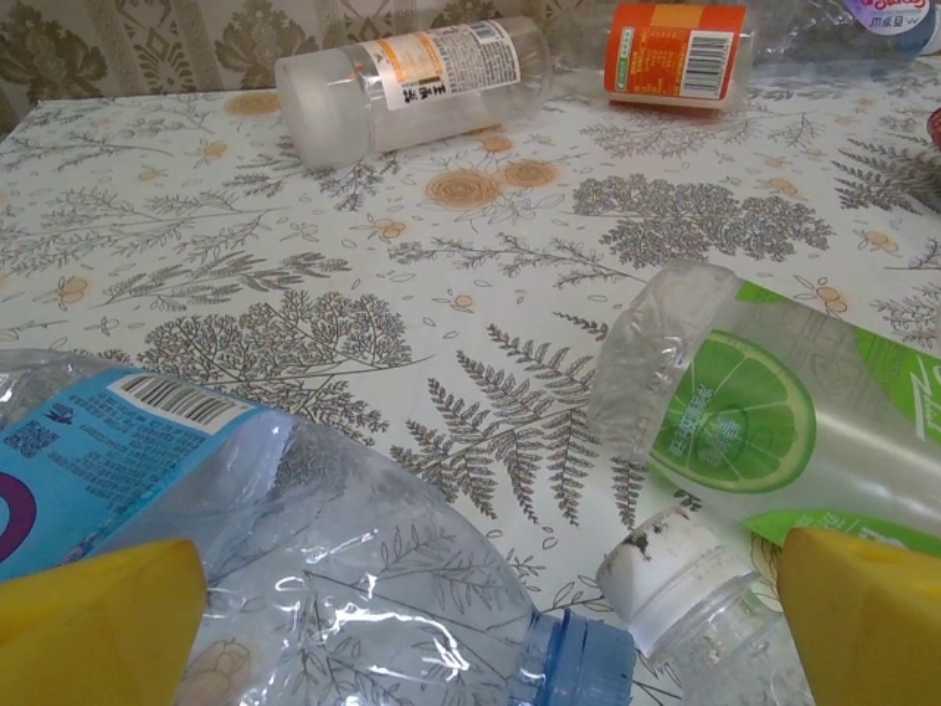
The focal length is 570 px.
Question: Compared with the lime-labelled bottle at 750,419, which side edge of the frame is the blue cap at 588,662 closer to, right or left?
Answer: left

Question: Which way should the blue label at 121,459 slide to reach the farther side edge of the photo, left or right?
Answer: right

Question: If a bug swapped left and right in a detector, which object would it wrongly call the left one, the blue cap at 588,662 or the blue label at 121,459?
Answer: the blue cap

Question: To slide the lime-labelled bottle at 750,419 away from the centre of the photo, which side of it should I push, left or right?
Answer: left

